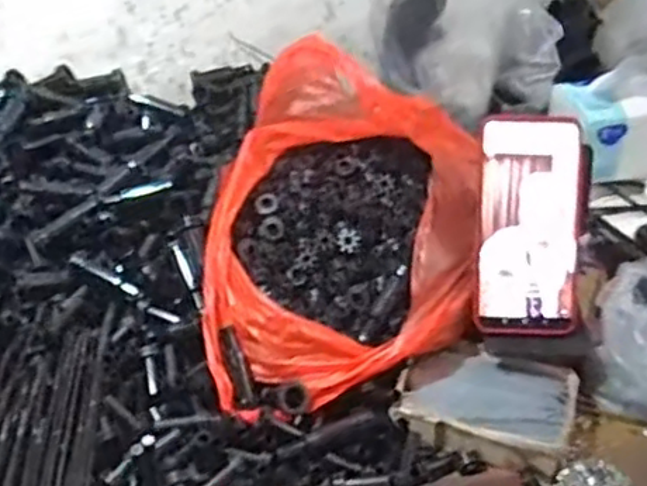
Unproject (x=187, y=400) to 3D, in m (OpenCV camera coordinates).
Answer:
(-0.102, 0.118, 0.595)

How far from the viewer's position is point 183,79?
2.828 feet

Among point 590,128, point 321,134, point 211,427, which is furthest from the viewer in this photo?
point 590,128

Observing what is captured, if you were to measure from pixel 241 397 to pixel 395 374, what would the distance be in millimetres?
118

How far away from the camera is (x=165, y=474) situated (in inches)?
21.98

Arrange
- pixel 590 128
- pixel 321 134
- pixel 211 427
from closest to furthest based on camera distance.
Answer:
pixel 211 427, pixel 321 134, pixel 590 128

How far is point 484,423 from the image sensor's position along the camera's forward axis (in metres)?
0.573

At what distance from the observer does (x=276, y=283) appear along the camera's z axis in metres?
0.640

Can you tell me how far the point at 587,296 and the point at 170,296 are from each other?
1.117ft

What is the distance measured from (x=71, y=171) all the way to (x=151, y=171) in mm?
77

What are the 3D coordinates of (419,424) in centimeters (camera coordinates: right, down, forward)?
(7.0, 13.1, 56.5)

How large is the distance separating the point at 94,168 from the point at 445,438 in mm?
414

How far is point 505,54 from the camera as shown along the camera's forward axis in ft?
2.737

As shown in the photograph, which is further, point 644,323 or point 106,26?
point 106,26

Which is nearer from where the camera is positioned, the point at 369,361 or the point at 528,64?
the point at 369,361

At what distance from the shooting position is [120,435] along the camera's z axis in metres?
0.575

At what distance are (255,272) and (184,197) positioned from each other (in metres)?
0.102

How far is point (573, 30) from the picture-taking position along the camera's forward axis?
34.70 inches

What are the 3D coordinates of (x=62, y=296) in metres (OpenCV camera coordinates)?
(-0.217, 0.045, 0.666)

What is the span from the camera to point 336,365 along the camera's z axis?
58.4 cm

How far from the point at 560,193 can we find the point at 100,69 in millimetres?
508

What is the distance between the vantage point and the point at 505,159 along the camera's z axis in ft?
1.934

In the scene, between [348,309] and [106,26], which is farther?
[106,26]
